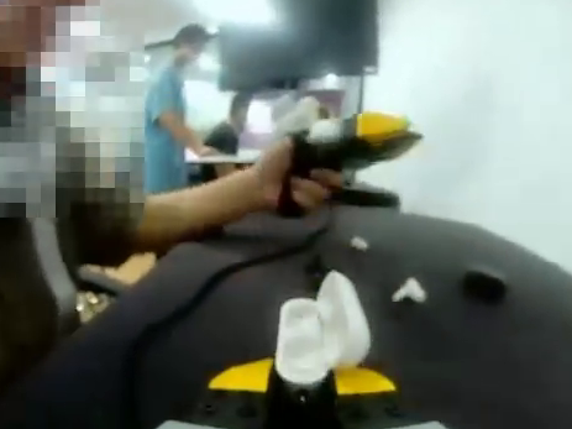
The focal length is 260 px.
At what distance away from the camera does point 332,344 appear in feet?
0.302

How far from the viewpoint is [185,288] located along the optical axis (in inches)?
8.00

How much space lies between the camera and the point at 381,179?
1643mm

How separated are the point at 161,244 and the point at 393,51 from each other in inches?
67.78

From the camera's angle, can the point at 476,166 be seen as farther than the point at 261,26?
No

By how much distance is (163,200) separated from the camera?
328mm

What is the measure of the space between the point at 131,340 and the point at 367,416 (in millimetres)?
139

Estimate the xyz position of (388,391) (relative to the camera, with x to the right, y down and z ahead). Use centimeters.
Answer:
(3.6, 6.2, 7.2)

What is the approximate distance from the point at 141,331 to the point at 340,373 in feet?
0.415

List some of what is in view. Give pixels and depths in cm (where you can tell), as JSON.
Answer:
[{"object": "earphone", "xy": [408, 291], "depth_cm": 20.5}, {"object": "white charging case", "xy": [315, 329], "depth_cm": 10.6}, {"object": "black table", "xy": [525, 352]}]

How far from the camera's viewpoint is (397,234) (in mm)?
448

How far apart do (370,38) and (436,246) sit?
1.921 feet

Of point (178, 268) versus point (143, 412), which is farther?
point (178, 268)

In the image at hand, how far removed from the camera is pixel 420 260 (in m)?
0.311

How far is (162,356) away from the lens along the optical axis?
11.9 cm

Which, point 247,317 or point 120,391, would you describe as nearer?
point 120,391

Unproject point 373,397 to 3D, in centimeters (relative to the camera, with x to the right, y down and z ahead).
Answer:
(3.0, 6.2, 7.0)

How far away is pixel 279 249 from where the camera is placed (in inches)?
12.71
